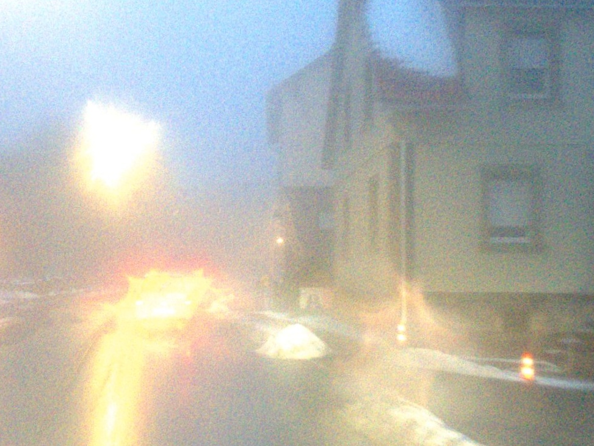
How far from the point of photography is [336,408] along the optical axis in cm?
1090

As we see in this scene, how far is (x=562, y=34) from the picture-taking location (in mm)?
20168

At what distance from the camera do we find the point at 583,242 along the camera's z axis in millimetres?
20031

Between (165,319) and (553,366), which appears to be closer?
(553,366)

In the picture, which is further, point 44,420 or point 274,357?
point 274,357

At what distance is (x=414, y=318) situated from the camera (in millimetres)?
17553

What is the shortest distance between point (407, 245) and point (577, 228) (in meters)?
3.45

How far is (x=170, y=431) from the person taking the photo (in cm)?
930

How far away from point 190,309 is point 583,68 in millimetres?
10735

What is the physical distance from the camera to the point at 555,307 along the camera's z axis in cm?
1988

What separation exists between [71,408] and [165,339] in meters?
13.8

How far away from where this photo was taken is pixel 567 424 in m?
9.66

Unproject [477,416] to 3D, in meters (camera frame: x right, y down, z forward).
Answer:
(1.86, 1.91, 10.24)

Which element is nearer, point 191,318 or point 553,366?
point 553,366

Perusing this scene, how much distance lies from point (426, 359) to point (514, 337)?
3.29 m

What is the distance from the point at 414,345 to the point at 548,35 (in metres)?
6.89

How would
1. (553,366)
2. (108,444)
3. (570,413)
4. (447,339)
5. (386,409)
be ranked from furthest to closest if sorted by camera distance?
(447,339) > (553,366) > (570,413) > (386,409) > (108,444)

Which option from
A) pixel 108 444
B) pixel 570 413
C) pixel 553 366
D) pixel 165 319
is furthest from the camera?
pixel 165 319

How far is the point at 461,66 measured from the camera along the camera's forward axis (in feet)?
65.8

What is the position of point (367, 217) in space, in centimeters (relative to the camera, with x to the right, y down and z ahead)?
(164, -11, 2325)

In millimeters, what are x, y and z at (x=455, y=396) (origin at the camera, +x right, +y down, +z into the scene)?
(1890, 1985, 11914)

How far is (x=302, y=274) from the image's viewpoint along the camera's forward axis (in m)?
29.4

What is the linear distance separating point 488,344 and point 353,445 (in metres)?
11.6
